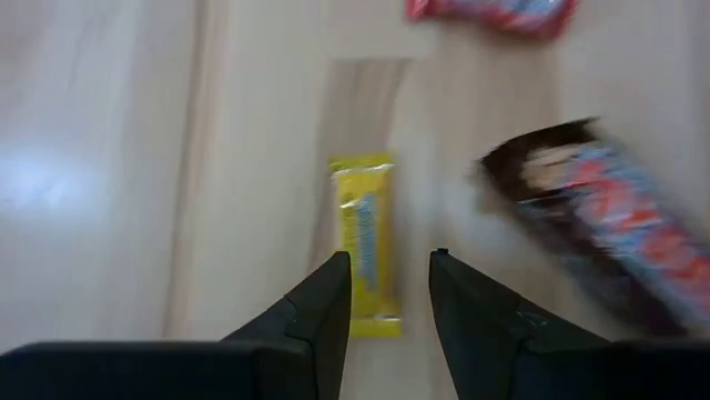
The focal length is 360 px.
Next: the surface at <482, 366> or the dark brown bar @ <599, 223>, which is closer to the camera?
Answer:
It looks like the surface at <482, 366> is nearer.
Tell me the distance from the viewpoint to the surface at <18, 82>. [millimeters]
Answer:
Roughly 163 millimeters.
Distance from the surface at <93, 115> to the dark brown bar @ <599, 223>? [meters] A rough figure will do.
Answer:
0.20 meters or so.
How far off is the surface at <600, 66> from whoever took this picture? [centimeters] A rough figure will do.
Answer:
The depth is 13 centimeters.
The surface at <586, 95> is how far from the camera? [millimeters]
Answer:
Approximately 126 millimeters.
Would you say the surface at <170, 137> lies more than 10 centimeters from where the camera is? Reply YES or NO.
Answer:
YES
